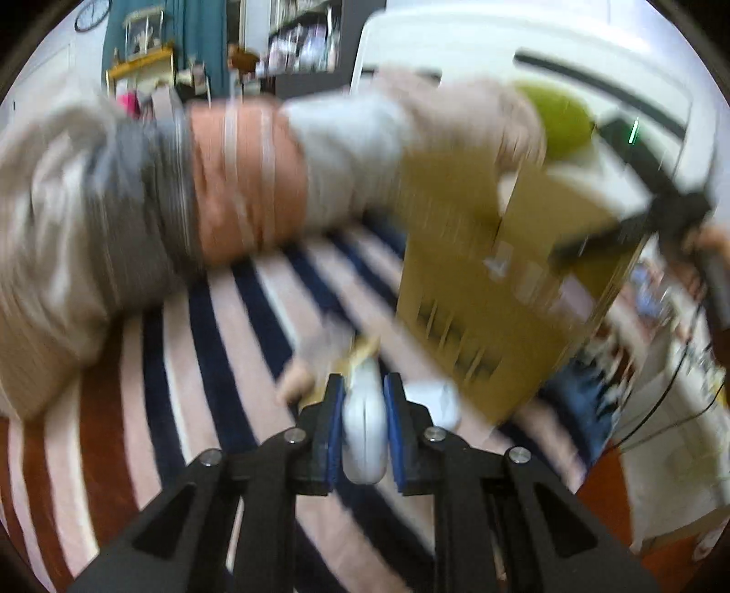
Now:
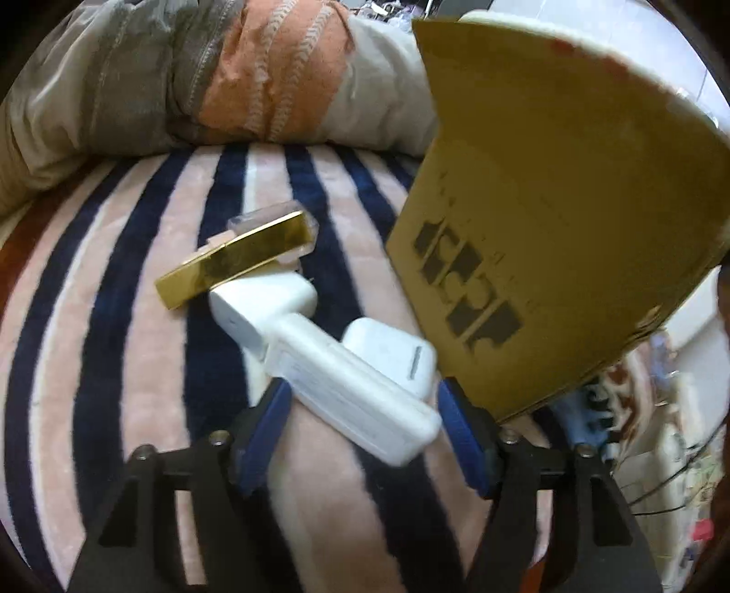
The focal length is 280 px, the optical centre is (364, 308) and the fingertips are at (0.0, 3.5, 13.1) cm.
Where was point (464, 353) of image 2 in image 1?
[474, 378]
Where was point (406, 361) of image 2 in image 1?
[440, 399]
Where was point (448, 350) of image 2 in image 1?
[464, 379]
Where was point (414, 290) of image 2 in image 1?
[429, 346]
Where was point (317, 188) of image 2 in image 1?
[330, 283]
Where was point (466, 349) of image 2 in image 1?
[474, 377]
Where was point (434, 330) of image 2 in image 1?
[451, 369]
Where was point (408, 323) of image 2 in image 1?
[433, 369]
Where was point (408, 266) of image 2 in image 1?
[419, 332]
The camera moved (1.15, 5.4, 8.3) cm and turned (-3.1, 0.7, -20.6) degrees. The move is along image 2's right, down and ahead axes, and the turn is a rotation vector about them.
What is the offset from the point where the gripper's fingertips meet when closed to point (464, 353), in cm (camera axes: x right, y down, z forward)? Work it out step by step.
Match in image 1: (474, 378)
Lens distortion: too large to triangulate
Depth ≈ 14.0 cm
Right of the camera ≈ 5.3 cm
Down from the camera ≈ 2.4 cm
From the fingertips = (right, down, depth) − fingertips = (5.3, 2.4, 14.0) − (0.0, 3.5, 13.1) = (5.3, -1.1, 0.9) cm
Between the fingers? no
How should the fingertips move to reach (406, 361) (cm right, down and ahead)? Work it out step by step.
Match in image 1: (440, 399)
Lens distortion: too large to triangulate
Depth ≈ 13.8 cm
Right of the camera = (x − centre x) × depth ÷ focal length = (406 − 364) × 13.8 ÷ 280 = 2.1 cm
Down from the camera = (y − centre y) × depth ÷ focal length = (361 − 308) × 13.8 ÷ 280 = 2.6 cm
From the fingertips = (right, down, depth) − fingertips = (2.1, 2.6, 13.8) − (0.0, 3.5, 13.1) = (2.1, -0.9, 0.7) cm
Between the fingers? maybe
